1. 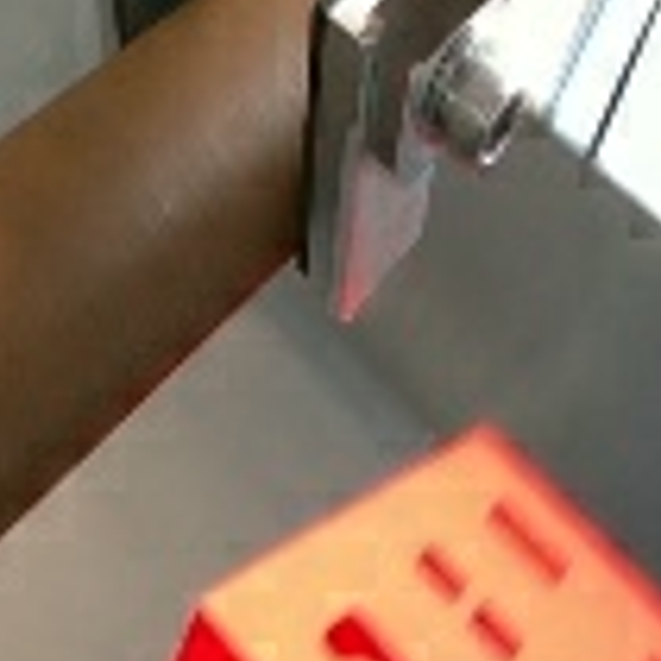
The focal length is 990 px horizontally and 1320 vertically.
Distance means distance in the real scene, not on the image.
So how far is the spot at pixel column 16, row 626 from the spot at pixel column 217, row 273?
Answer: around 218 mm
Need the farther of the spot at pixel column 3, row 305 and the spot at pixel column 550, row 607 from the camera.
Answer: the spot at pixel column 550, row 607
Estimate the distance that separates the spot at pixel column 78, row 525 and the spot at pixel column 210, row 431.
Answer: around 103 mm
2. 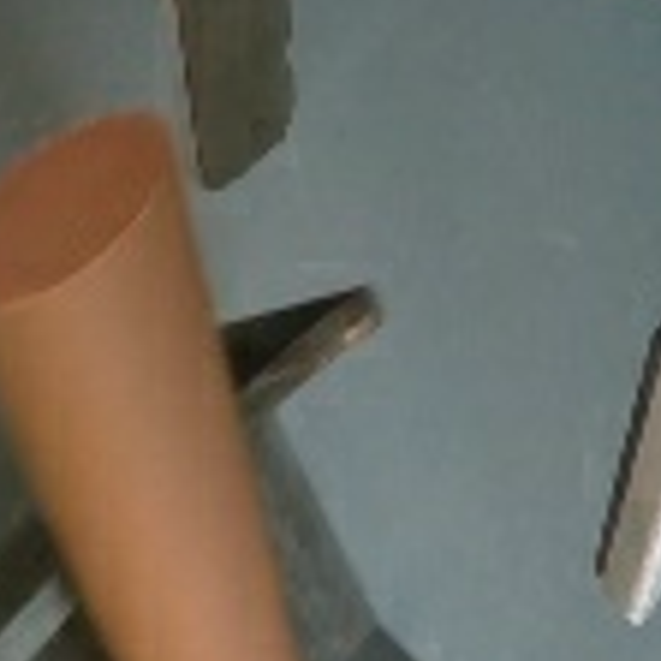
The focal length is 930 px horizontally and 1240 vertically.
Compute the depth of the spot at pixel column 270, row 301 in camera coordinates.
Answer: around 256 mm
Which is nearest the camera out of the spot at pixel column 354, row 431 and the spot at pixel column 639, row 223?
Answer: the spot at pixel column 354, row 431
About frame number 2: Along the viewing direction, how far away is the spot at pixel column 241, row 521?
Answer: around 160 mm
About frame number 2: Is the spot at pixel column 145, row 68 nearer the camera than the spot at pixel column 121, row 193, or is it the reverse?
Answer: the spot at pixel column 121, row 193
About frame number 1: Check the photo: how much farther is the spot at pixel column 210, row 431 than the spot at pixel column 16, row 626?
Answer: around 143 mm
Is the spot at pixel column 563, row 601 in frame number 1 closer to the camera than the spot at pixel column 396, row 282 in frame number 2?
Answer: no
